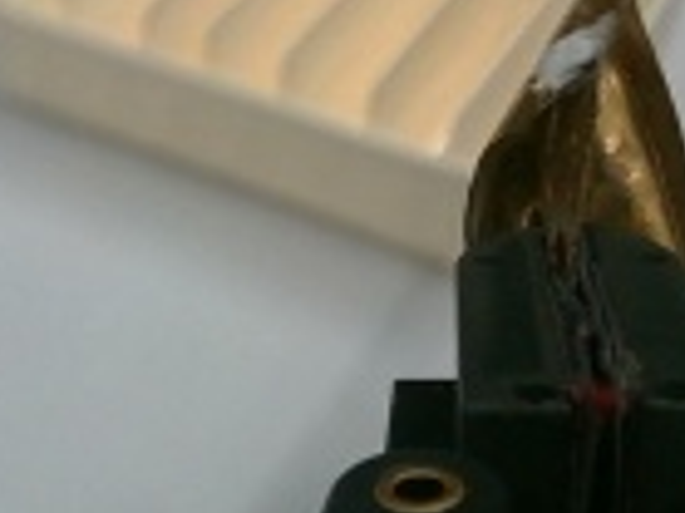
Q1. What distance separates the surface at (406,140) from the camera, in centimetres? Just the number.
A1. 30.3

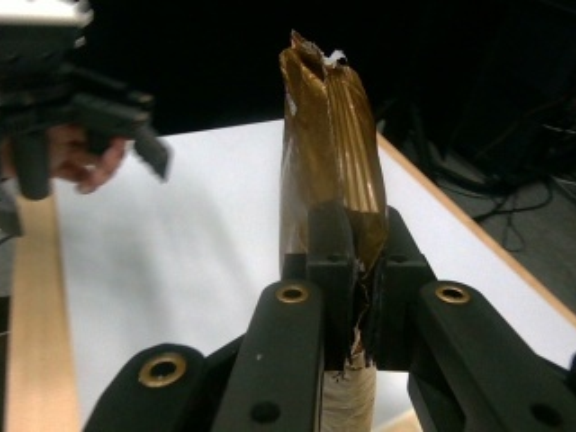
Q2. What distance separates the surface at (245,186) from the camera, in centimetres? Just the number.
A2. 57.2

